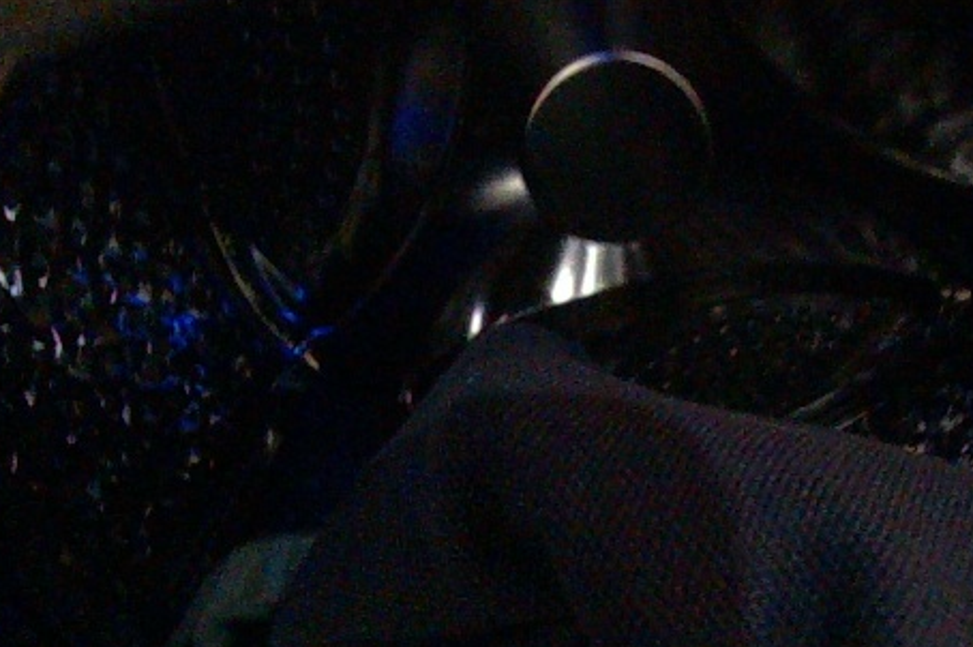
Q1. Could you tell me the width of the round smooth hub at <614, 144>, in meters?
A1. ~0.109 meters

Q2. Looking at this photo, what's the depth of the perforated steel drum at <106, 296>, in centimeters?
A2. ~36.9 centimeters

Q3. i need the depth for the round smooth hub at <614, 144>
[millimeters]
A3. ~488 millimeters

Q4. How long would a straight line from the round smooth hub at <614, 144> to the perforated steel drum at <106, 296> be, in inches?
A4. ~10.7 inches

